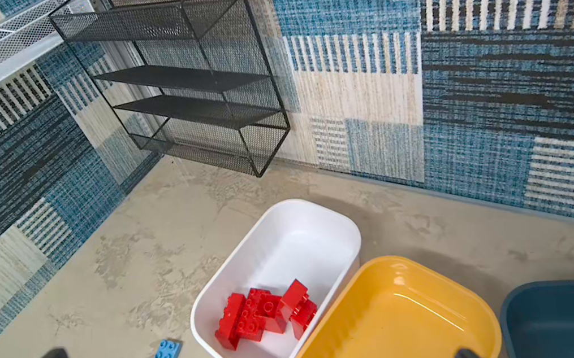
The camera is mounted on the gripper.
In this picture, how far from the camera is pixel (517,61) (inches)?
18.7
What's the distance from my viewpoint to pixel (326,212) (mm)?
584
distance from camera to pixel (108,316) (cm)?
62.9
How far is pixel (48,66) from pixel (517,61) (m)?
0.788
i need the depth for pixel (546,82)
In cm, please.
47.6
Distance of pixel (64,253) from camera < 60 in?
yes
